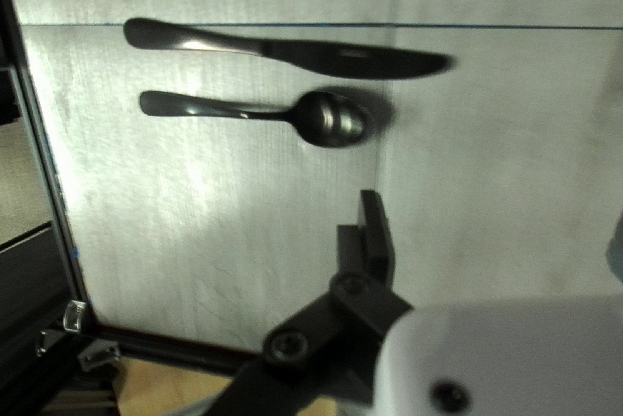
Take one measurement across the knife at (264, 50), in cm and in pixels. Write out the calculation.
Actual size ≈ 23.3 cm
Endpoints: (124, 33), (438, 71)
Size in pixels = √((438 - 124)² + (71 - 33)²) = 316 px
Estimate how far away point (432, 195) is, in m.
0.31
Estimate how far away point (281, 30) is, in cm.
28.3
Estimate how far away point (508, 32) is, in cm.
24.9
